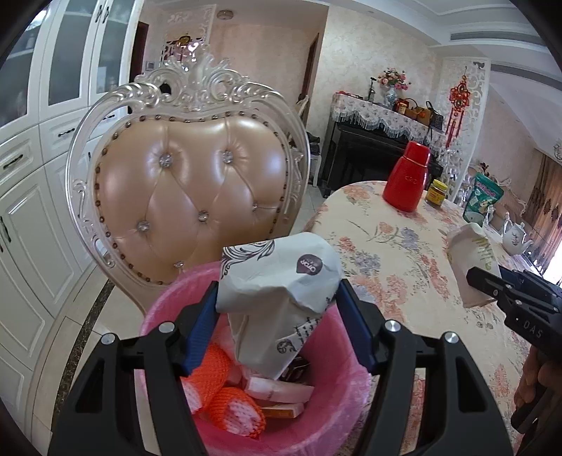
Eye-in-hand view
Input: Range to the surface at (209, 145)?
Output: 37.1 cm
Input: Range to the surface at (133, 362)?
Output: 5.7 cm
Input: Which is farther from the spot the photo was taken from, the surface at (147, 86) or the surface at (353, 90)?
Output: The surface at (353, 90)
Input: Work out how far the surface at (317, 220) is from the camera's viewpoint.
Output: 50.8 cm
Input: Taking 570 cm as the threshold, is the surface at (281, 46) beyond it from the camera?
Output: No
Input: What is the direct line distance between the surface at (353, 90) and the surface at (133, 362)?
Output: 294.2 cm
